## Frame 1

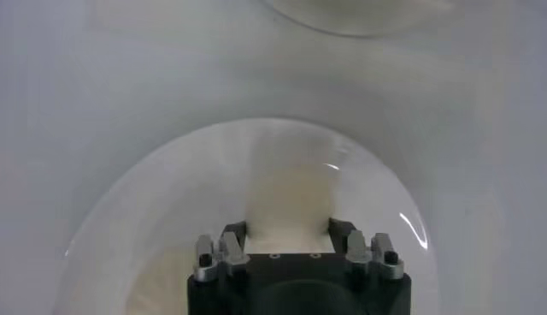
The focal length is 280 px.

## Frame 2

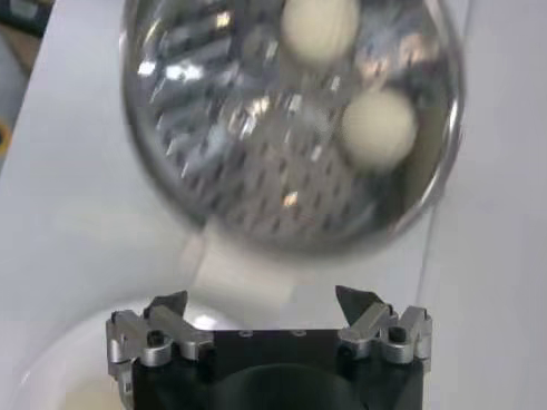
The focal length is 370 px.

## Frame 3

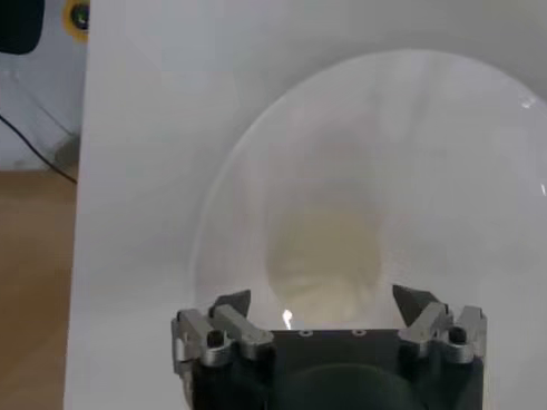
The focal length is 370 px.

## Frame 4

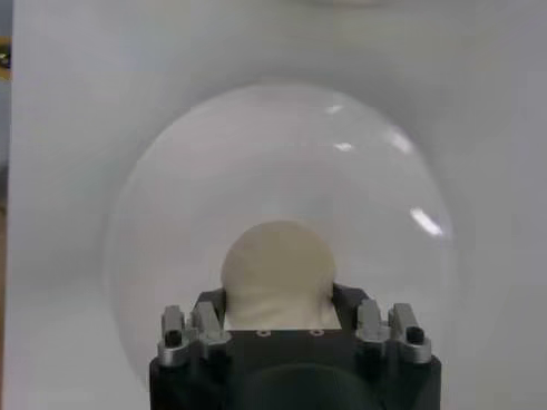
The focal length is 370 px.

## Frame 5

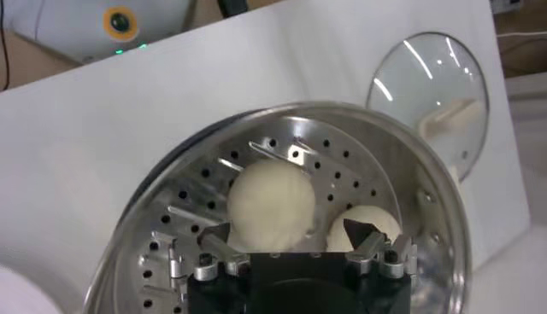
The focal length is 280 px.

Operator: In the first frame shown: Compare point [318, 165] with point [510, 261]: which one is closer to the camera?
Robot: Point [318, 165].
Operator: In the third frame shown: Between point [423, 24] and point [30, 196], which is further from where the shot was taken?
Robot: Point [30, 196].
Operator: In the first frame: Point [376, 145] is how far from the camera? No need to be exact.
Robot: 11 in.
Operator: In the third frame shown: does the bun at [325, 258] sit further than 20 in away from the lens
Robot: No.
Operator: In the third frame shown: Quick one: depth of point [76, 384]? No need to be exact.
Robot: 10 in.
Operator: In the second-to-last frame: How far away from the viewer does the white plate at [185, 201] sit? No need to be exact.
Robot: 12 in.
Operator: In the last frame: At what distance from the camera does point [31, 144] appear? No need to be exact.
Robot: 12 in.
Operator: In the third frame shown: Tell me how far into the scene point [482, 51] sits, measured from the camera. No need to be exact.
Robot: 11 in.
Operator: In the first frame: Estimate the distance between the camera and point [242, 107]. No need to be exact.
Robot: 10 in.
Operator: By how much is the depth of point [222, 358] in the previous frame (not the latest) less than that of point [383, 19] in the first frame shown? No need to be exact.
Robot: 5 in.
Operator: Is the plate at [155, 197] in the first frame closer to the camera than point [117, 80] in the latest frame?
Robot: Yes.
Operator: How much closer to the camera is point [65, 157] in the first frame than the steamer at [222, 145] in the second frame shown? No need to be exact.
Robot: 5 in.
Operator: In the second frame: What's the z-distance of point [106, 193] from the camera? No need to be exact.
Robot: 17 in.
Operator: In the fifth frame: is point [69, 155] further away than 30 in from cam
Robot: No.
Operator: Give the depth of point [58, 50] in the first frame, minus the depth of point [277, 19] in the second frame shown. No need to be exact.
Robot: -6 in.
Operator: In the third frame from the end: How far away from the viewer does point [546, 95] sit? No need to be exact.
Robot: 11 in.
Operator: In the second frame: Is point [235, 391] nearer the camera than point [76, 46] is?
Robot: Yes.
